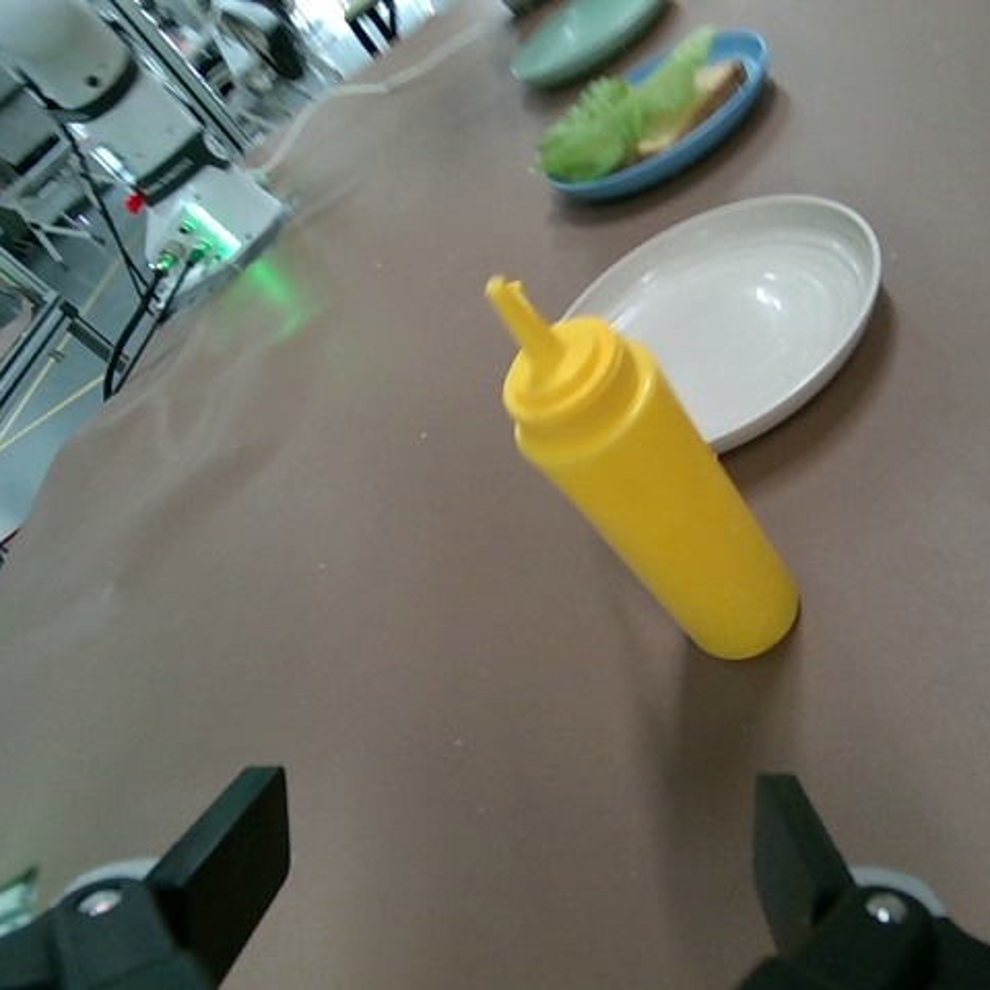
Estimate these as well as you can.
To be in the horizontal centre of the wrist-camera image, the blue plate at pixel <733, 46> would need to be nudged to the left.
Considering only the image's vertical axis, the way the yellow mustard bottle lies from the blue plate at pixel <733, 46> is down.
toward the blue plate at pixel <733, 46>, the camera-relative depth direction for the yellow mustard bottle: farther
